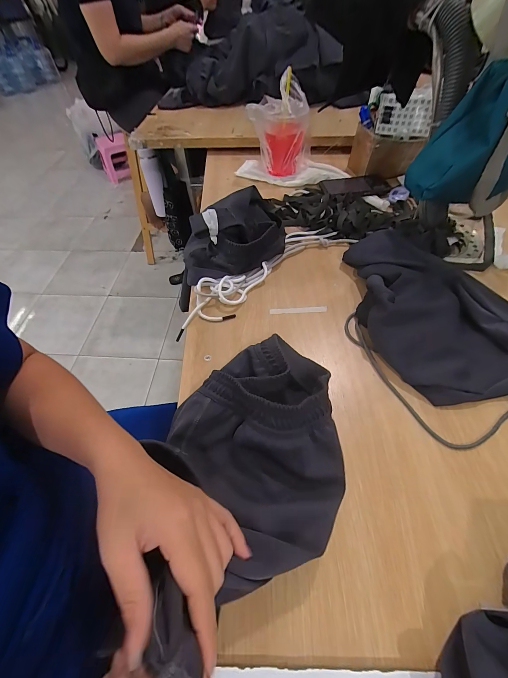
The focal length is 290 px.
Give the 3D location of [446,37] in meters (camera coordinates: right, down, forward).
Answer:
(0.286, -0.449, 0.453)

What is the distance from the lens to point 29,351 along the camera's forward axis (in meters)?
0.33

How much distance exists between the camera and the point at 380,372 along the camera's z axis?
17.01 inches

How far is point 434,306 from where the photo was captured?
435mm

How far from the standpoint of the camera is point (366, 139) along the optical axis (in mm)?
732

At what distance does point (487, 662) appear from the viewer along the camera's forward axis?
8.69 inches

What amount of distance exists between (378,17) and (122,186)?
2.39 meters

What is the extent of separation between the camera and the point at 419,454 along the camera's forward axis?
1.198 feet

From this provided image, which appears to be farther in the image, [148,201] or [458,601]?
[148,201]

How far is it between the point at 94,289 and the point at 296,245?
58.15 inches

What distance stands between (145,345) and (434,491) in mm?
1307

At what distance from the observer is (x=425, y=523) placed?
0.32 metres

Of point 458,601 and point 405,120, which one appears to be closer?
point 458,601

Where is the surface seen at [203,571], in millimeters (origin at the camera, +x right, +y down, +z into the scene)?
(-33, 151, 185)

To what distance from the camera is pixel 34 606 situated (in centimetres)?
27.1

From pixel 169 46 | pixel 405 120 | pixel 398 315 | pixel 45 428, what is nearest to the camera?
pixel 45 428

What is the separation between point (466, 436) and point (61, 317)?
1.79 m

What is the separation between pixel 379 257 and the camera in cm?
51.2

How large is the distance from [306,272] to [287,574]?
1.498ft

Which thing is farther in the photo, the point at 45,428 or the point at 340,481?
the point at 340,481

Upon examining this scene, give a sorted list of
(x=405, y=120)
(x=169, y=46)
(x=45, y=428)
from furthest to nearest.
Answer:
(x=169, y=46), (x=405, y=120), (x=45, y=428)

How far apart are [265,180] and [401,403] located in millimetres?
674

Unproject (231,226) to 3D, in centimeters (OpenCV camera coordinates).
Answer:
(-4.2, -20.1, 52.7)
